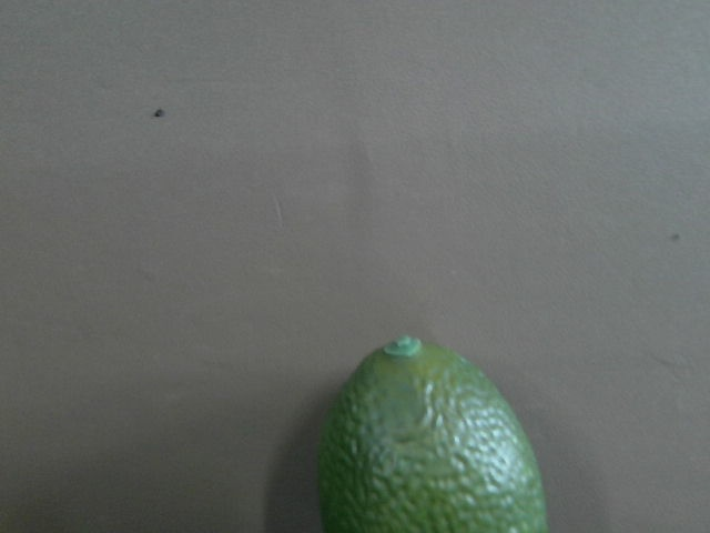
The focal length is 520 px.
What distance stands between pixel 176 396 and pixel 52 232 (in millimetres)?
71

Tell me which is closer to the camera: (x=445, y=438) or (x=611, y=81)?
(x=445, y=438)

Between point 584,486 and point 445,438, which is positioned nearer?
point 445,438

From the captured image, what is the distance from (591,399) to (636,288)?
41mm

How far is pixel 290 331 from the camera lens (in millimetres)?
180

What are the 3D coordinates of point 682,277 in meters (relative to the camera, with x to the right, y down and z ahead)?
(0.107, 0.002, 0.169)

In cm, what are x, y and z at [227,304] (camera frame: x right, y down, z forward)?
(-4.4, 1.2, 17.9)

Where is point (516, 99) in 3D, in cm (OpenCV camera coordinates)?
(5.0, -5.3, 16.1)

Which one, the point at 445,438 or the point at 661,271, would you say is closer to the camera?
the point at 445,438

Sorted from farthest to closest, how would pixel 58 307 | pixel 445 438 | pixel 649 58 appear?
pixel 58 307
pixel 649 58
pixel 445 438

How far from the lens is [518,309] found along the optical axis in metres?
0.174

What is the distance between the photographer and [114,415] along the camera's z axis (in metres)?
0.190

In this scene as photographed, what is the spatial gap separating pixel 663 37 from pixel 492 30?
2.04 inches

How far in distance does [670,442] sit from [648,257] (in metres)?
0.068

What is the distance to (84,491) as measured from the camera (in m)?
0.196

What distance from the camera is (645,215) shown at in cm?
16.6

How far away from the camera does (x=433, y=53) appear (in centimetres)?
16.0

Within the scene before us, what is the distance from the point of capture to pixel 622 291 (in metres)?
0.171

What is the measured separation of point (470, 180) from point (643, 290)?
0.224ft

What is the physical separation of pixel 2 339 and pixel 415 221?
15.4cm

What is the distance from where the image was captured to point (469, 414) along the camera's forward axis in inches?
5.23

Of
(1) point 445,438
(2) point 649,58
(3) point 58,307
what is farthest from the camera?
(3) point 58,307

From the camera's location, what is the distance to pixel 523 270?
171 millimetres
